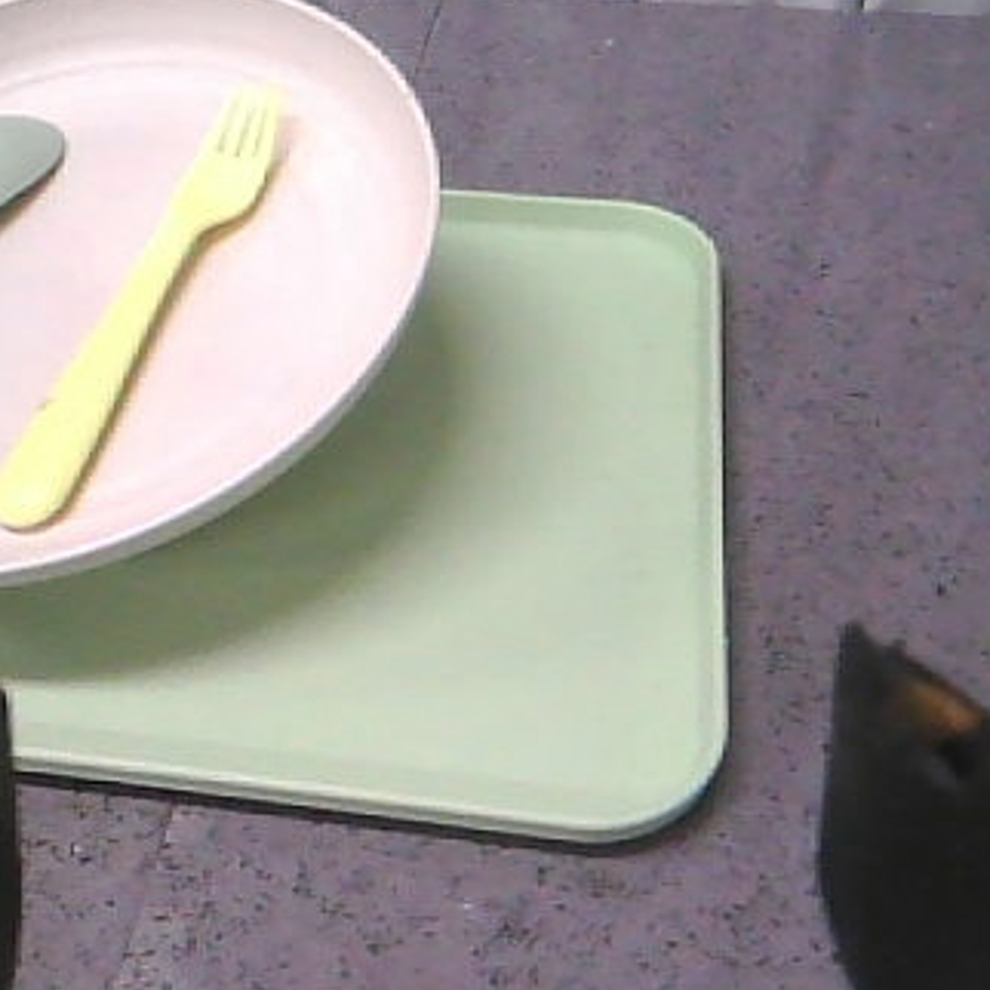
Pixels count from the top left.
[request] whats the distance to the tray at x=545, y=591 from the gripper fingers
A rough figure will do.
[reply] about 0.30 metres
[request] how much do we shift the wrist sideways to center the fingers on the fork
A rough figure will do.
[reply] left by 0.08 metres
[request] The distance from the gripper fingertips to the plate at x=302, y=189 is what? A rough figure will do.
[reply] about 0.35 metres
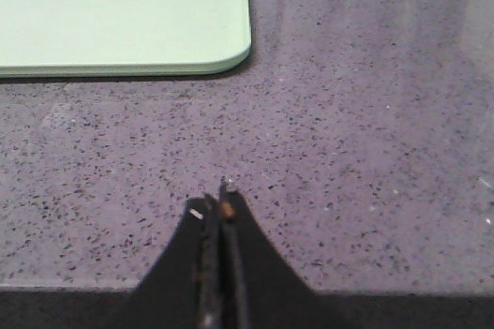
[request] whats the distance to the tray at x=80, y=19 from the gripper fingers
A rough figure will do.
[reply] about 0.34 metres
